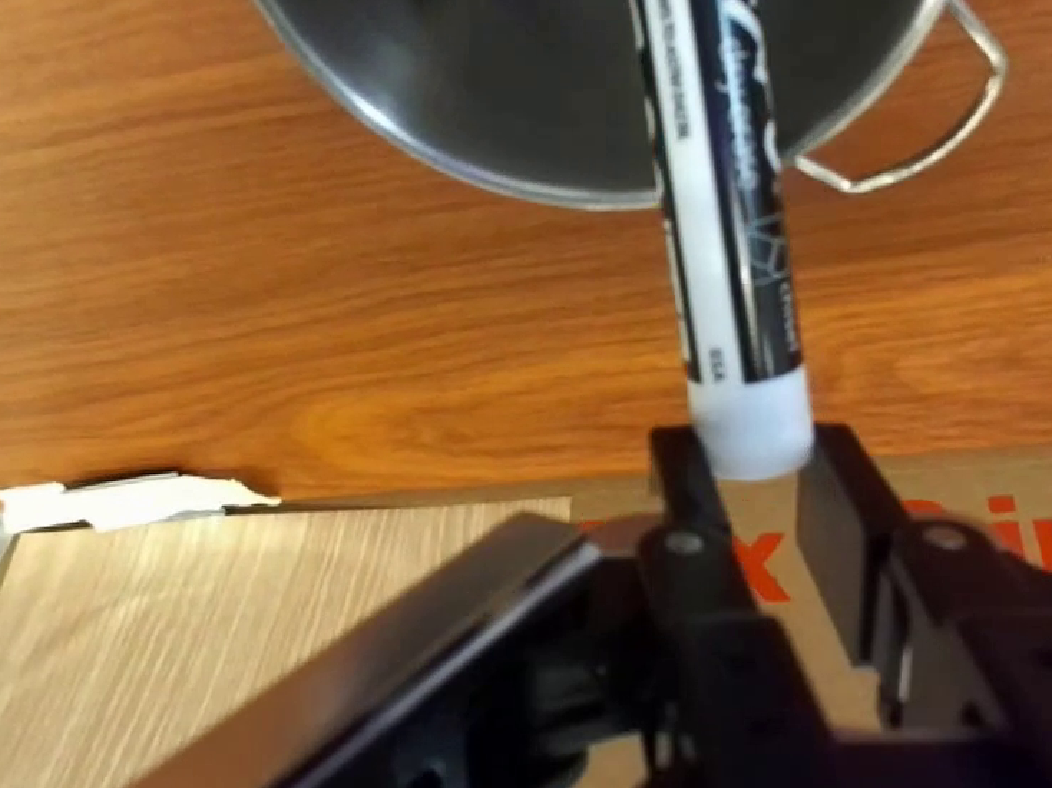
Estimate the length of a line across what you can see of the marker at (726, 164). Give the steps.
Physical size: about 1.7 cm
Opposite edges: (656, 174), (777, 157)
Size in the image = sqrt((777 - 656)^2 + (174 - 157)^2) = 122 px
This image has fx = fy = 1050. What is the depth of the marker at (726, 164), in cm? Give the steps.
Depth = focal length * physical size / size in the image = 1050 * 1.7 / 122 = 14.6 cm
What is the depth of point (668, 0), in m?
0.143
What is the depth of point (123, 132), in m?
0.260
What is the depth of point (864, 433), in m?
0.317
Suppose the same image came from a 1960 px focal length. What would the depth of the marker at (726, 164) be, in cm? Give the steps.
Depth = focal length * physical size / size in the image = 1960 * 1.7 / 122 = 27.3 cm
